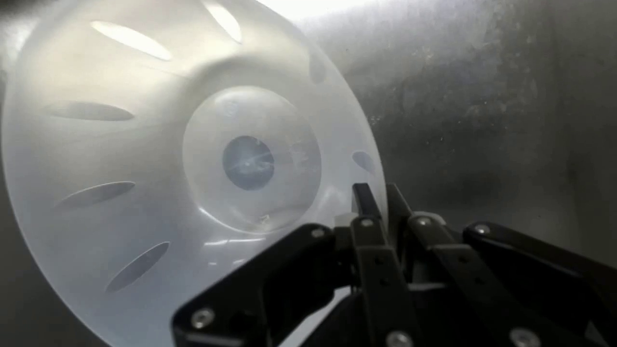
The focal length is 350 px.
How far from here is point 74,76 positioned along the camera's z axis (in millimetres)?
183

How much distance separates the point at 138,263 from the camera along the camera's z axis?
219mm

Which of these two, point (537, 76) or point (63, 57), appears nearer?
point (63, 57)

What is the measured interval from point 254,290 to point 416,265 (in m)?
0.055

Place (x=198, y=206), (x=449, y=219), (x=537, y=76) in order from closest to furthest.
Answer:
(x=537, y=76) < (x=449, y=219) < (x=198, y=206)

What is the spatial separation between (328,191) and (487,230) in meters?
0.116

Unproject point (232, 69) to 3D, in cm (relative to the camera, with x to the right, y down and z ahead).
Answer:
(-4.8, -6.0, 21.2)

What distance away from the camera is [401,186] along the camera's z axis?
0.225 meters

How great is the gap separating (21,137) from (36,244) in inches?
2.24

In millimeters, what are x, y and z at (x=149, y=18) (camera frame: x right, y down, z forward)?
(-80, -74, 172)

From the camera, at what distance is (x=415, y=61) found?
0.207 metres

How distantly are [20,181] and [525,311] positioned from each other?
0.748 ft

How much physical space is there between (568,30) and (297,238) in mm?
184

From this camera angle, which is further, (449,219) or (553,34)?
(449,219)

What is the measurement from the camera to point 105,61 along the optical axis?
0.184 metres

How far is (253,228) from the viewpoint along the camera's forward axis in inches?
9.58

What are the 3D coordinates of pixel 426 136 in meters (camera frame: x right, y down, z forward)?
(0.070, -0.020, 0.215)

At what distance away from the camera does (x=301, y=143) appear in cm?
22.4

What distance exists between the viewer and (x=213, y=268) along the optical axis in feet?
0.758

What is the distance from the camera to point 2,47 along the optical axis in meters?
0.242

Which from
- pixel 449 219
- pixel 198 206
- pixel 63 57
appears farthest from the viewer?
pixel 198 206

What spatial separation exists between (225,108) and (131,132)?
59 millimetres

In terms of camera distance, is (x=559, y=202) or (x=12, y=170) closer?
(x=12, y=170)
